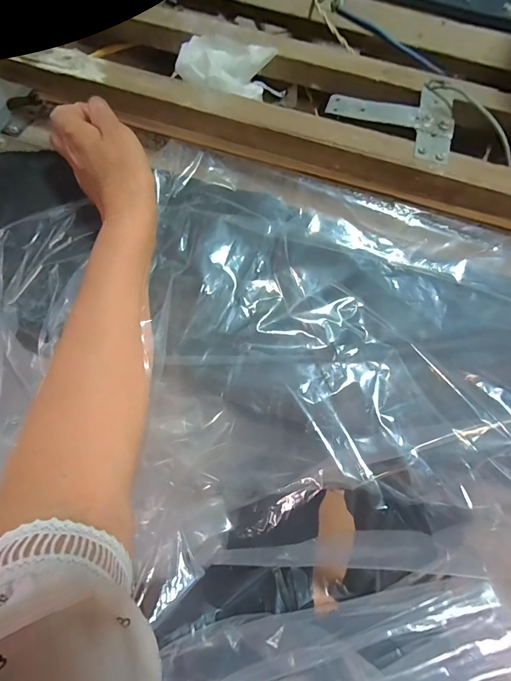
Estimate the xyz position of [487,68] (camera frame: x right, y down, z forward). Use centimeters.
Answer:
(25.5, -29.9, 38.6)

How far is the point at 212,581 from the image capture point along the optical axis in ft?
1.056

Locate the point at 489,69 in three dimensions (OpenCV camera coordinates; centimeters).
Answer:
(25.7, -29.8, 38.6)

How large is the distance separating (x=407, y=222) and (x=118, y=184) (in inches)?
10.74

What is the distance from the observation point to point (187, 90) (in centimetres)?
33.2

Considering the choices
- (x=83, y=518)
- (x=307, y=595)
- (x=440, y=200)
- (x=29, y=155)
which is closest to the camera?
(x=83, y=518)

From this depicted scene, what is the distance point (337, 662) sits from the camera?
25.1cm

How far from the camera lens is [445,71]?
1.309 feet

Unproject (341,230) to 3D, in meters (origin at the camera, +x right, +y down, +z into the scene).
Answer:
(0.087, -0.112, 0.356)

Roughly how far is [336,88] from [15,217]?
0.355 metres

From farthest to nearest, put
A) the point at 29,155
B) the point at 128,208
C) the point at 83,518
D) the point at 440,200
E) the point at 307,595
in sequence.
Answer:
the point at 29,155 → the point at 440,200 → the point at 307,595 → the point at 128,208 → the point at 83,518

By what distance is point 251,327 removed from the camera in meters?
0.318

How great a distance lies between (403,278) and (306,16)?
1.091ft

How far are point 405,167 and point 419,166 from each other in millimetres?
11

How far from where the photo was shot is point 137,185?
0.277 m

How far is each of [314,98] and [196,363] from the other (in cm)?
33.7

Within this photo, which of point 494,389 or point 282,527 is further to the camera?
point 282,527

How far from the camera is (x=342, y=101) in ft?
1.149

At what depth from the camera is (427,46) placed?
0.398m

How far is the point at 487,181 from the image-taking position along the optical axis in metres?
0.309

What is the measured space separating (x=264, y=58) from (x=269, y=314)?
266mm

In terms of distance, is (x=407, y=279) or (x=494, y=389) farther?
(x=407, y=279)

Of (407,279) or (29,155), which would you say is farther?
(29,155)
